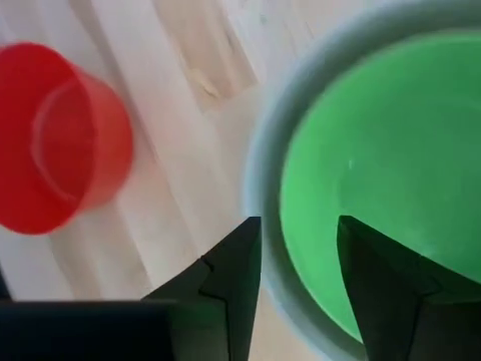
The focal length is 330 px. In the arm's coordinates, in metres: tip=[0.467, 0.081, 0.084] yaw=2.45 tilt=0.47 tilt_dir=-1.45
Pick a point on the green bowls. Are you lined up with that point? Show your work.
Green bowls: pixel (427, 160)
Going straight down, the gripper lands at: (337, 211)
Offset right in the image ≈ 0.041 m
Offset up in the image ≈ 0.025 m
Image right, in the arm's axes = (cos(yaw), sin(yaw)) = (cos(2.45), sin(2.45)) = (-0.770, 0.638)
Image up, in the arm's axes = (-sin(yaw), cos(yaw)) = (-0.638, -0.770)
Move = offset right * image right + offset up * image up = 0.041 * (-0.770, 0.638) + 0.025 * (-0.638, -0.770) = (-0.048, 0.007) m
New position = tip + move = (0.467, 0.081) + (-0.048, 0.007) = (0.419, 0.088) m
Length of the move = sqrt((-0.048)^2 + 0.007^2) = 0.049 m
Lined up (within 0.02 m)? 0.049 >= 0.02, so no
